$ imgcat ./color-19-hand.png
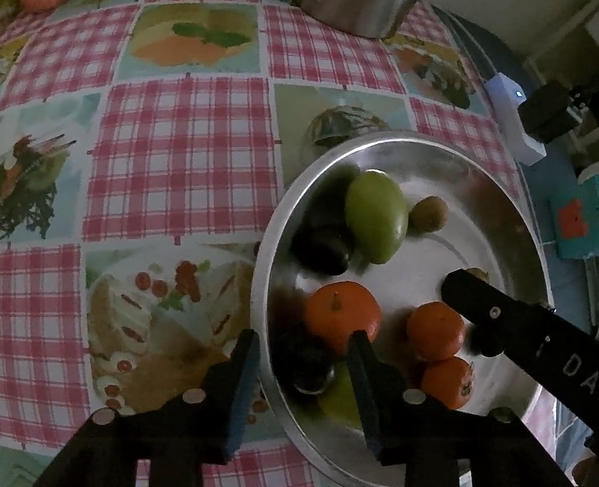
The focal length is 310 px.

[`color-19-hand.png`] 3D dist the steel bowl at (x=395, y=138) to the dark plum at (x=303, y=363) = 14.3 centimeters.
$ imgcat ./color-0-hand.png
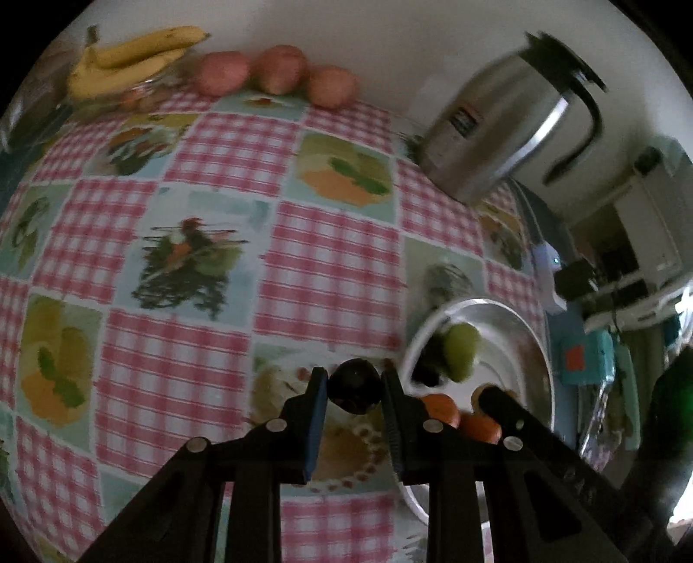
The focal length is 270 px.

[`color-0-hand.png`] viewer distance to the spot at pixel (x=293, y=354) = 19.0 centimeters.
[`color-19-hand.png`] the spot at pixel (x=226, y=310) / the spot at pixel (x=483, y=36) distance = 55.9 centimeters.
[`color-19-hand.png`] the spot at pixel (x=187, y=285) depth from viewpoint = 15.9 centimeters.
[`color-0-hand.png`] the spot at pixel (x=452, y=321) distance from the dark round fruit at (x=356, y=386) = 14.3 centimeters.
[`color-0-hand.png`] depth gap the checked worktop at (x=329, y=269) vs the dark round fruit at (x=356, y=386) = 10.3 centimeters.
